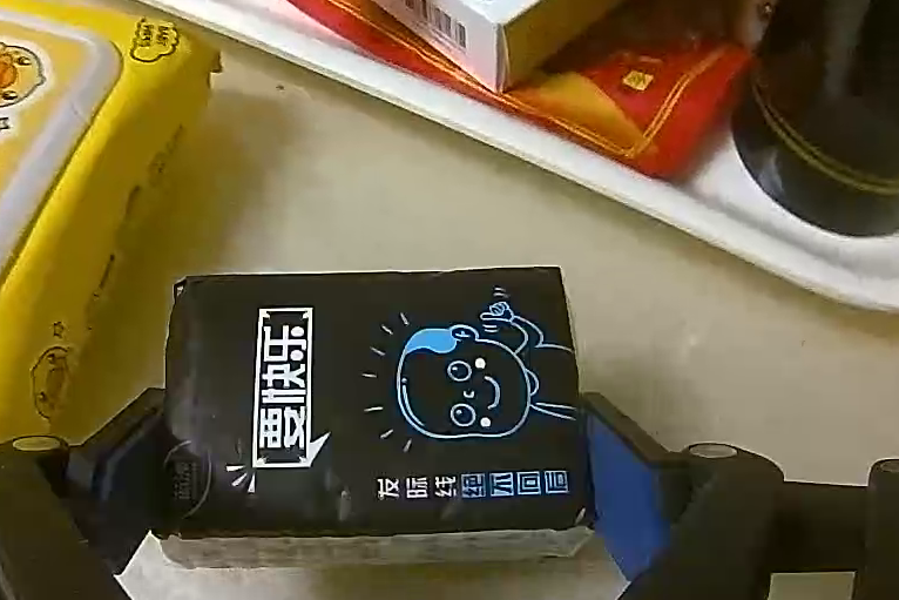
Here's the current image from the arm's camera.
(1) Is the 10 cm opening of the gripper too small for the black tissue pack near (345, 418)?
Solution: No
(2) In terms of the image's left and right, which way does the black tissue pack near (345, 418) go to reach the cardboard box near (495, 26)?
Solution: Right
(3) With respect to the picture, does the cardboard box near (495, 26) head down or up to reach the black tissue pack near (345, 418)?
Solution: Down
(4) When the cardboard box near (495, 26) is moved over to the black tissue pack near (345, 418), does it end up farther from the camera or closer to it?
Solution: Closer
